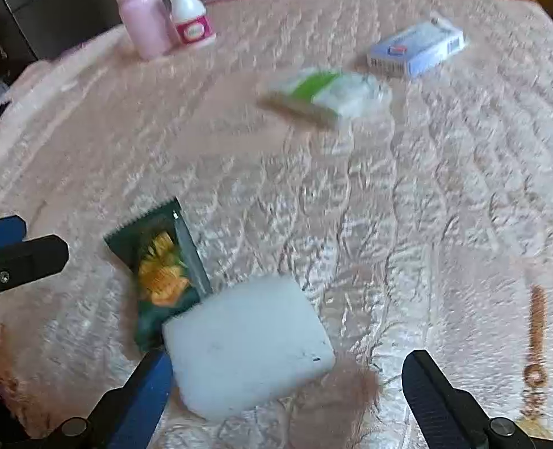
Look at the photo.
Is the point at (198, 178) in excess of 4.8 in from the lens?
yes

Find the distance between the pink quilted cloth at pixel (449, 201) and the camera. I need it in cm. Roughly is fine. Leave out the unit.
17

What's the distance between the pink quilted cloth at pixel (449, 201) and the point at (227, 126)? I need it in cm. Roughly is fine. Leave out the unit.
18

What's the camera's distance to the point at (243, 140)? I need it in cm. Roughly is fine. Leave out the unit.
25

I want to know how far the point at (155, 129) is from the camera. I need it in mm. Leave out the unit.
308

